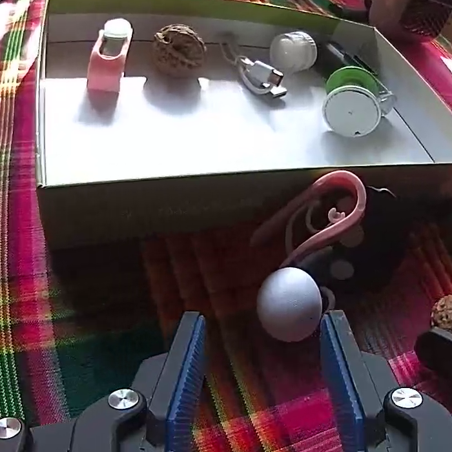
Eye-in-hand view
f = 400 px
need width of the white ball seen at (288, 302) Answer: About 0.023 meters.
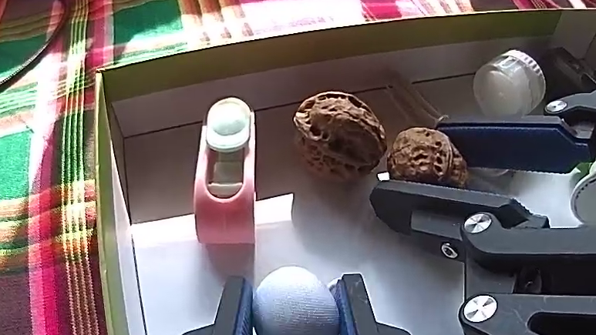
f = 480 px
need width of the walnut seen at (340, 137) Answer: About 0.028 meters.
